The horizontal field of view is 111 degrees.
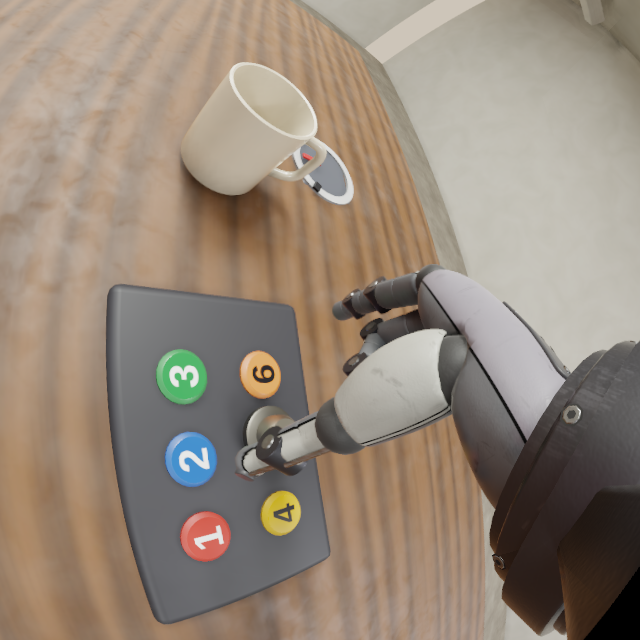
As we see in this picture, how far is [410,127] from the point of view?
3.810m

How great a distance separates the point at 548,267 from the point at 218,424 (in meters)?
3.494

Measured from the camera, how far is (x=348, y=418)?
0.087 metres

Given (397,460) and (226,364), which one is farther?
(397,460)

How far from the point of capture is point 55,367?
164 millimetres

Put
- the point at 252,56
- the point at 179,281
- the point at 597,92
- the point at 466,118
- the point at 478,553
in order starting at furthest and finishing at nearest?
the point at 466,118
the point at 597,92
the point at 478,553
the point at 252,56
the point at 179,281

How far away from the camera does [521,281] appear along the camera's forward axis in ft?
9.634

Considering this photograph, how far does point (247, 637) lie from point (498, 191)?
3972 mm

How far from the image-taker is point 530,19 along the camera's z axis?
247.6cm

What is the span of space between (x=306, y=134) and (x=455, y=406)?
289 mm

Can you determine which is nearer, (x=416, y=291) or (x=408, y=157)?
(x=416, y=291)

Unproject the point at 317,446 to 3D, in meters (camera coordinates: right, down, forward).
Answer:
(-0.001, 0.040, 0.099)

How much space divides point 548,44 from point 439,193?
108.17 inches

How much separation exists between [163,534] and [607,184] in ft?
12.862

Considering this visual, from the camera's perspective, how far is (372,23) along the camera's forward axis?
11.523ft

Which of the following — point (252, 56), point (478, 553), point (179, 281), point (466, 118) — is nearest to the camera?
point (179, 281)

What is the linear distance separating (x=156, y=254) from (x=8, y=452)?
0.186 m

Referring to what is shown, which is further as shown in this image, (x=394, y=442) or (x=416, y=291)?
(x=394, y=442)

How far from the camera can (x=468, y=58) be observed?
325.4 cm

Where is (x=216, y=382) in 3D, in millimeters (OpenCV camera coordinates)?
(-79, 48, 240)

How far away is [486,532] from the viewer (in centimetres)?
225.7

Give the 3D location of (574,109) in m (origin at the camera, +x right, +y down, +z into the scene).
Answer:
(2.843, -2.352, 2.351)

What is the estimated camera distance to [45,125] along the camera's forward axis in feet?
0.585
